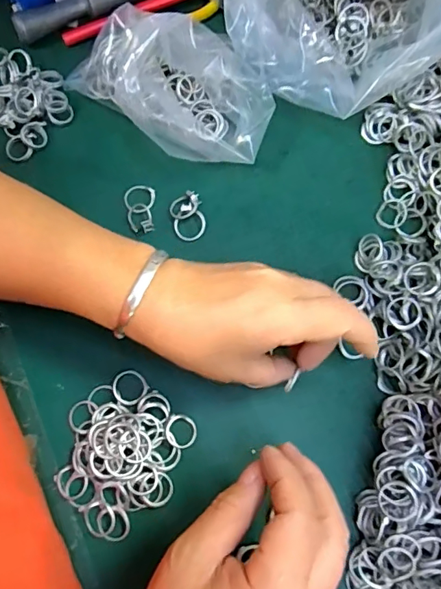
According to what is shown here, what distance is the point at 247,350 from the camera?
10.04 inches

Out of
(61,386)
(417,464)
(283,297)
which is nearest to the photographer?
(283,297)

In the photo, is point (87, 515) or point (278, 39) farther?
point (278, 39)

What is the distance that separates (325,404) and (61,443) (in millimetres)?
176

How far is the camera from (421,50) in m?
0.343

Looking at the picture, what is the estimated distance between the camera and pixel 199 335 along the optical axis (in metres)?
0.253

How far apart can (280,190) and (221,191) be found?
44mm

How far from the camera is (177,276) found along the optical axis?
268mm

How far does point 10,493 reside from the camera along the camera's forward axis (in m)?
0.230

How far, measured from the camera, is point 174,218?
0.354 metres

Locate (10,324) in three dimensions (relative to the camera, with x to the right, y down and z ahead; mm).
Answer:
(-147, 21, 331)

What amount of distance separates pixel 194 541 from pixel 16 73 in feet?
1.150

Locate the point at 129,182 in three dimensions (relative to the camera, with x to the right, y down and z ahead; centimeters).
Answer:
(-6.9, -8.2, 36.2)

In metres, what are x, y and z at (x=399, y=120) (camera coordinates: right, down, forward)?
(0.128, -0.126, 0.369)

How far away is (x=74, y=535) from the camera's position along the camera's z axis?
0.972ft

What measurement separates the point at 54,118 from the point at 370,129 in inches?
9.42

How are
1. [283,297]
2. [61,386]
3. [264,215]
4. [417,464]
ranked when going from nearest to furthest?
[283,297], [417,464], [61,386], [264,215]

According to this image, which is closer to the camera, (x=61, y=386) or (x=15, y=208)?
(x=15, y=208)

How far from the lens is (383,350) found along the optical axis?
0.336 metres

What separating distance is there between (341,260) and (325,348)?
0.271ft

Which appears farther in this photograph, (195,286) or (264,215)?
(264,215)

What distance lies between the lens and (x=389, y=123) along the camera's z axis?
374 millimetres

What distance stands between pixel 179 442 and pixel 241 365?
0.082 m
